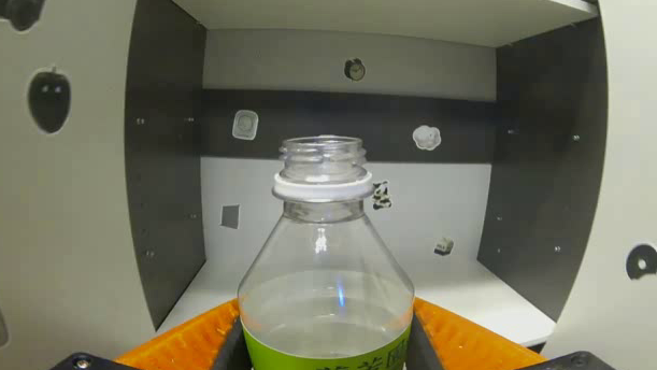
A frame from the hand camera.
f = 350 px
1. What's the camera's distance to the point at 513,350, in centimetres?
9.3 centimetres
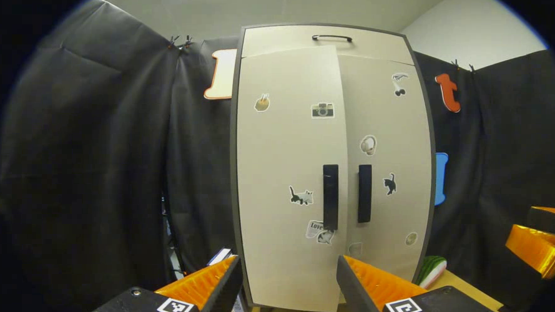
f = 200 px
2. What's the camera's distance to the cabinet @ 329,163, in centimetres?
36.2 centimetres
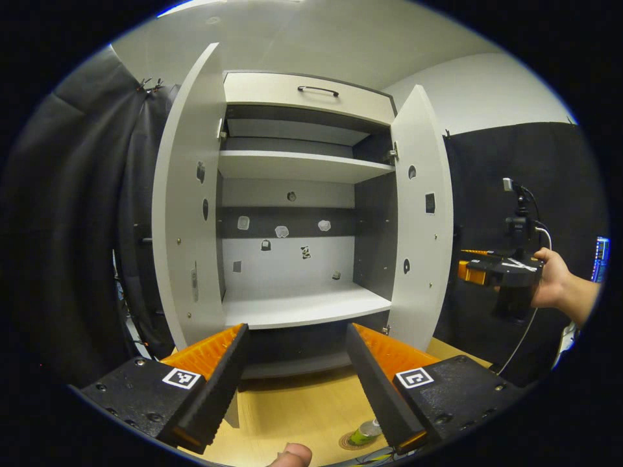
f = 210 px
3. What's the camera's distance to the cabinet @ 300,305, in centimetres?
56.3 centimetres
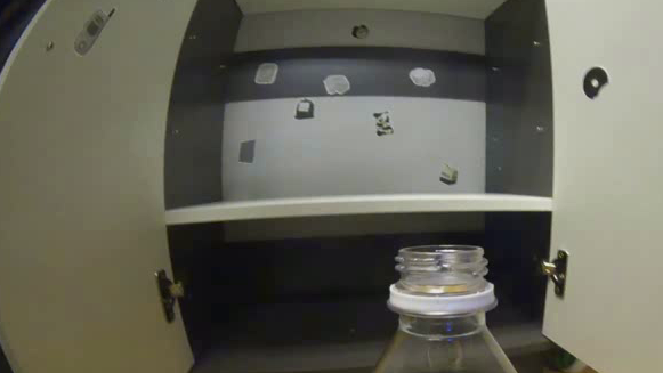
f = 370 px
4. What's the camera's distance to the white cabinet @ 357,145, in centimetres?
65.6 centimetres
